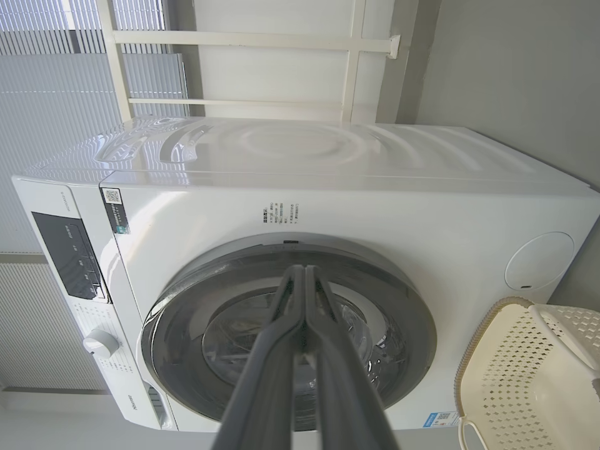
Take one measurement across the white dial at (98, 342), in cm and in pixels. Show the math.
Real size ≈ 5.1 cm
Edges: (89, 333), (111, 354)
Apparent size = √((111 − 89)² + (354 − 333)²) = 30 px
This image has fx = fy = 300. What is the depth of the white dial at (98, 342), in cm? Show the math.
Distance from the camera = focal length × real size / apparent size = 300 × 5.1 / 30 = 51.0 cm
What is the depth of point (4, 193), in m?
1.219
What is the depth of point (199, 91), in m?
1.064
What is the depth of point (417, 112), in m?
0.988
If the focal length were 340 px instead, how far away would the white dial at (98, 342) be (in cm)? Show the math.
Distance from the camera = focal length × real size / apparent size = 340 × 5.1 / 30 = 57.8 cm
